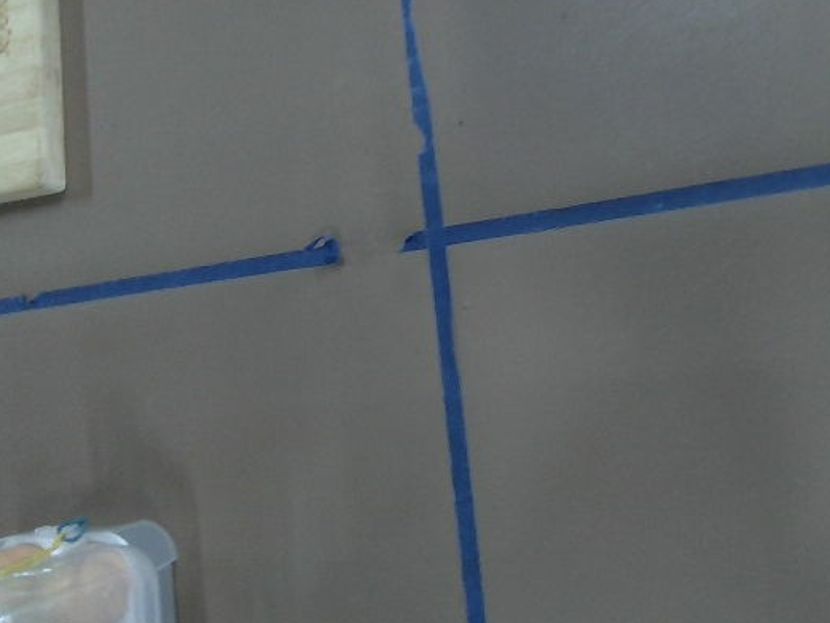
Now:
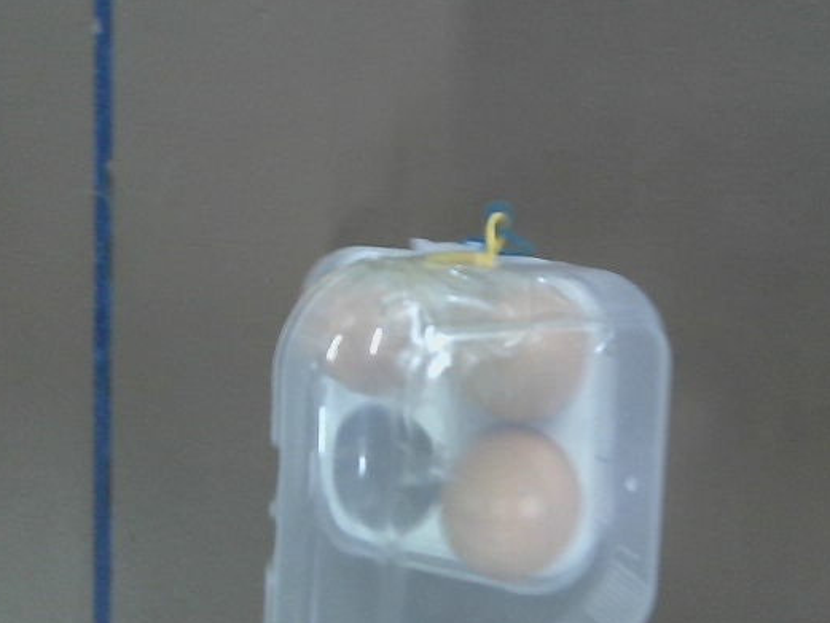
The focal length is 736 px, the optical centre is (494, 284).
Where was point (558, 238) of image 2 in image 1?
[152, 500]
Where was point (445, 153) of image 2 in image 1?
[83, 454]
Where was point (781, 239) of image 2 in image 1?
[267, 487]
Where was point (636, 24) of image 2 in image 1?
[176, 368]
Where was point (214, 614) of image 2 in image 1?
out of view
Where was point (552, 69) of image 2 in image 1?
[136, 397]
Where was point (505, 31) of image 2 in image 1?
[108, 376]
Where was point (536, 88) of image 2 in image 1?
[129, 409]
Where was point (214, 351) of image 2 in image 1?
out of view
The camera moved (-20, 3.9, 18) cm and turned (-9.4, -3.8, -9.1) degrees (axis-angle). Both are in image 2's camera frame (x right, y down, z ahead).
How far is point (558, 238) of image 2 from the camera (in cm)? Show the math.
Same point in image 1: (152, 500)
Lens distortion: small
Without the rotation = (152, 500) rotated by (9.4, 3.8, 9.1) degrees = (199, 321)
Disparity in x = 199 - 558 = -359 px
Pixels from centre = 199 - 494 = -295 px
Depth = (focal length * move right - pixels from centre * move ahead) / disparity = (736 * (-20) - (-295) * 18) / (-359) = (-14720 - (-5310)) / (-359) = -9410 / (-359) = 26.2 cm
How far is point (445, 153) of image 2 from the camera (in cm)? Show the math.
Same point in image 1: (83, 454)
Lens distortion: small
Without the rotation = (83, 454) rotated by (9.4, 3.8, 9.1) degrees = (140, 268)
Disparity in x = 140 - 445 = -305 px
Pixels from centre = 140 - 494 = -354 px
Depth = (focal length * move right - pixels from centre * move ahead) / disparity = (736 * (-20) - (-354) * 18) / (-305) = (-14720 - (-6372)) / (-305) = -8348 / (-305) = 27.4 cm
